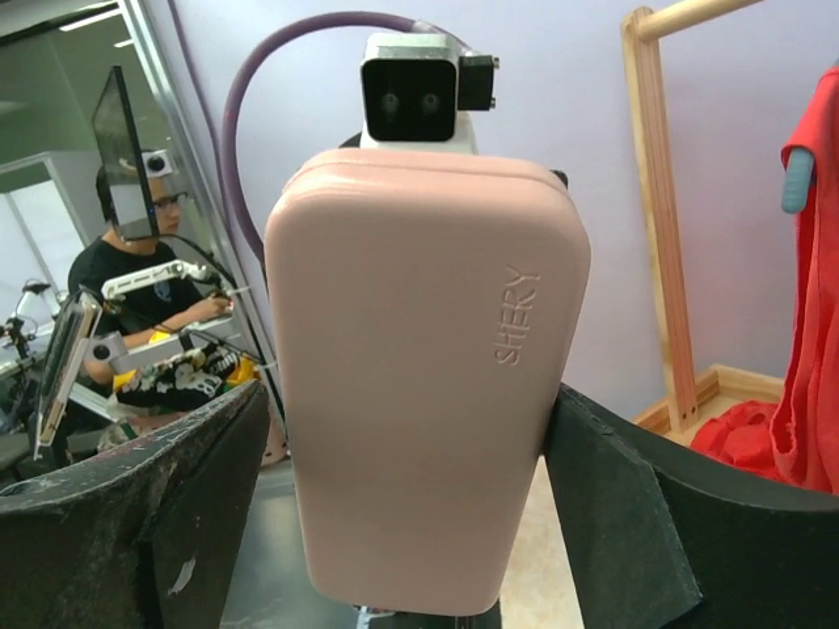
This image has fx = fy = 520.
What's the distance from the claw tips to the pink case seen at (429, 271)? No need to be exact.
-> 2 in.
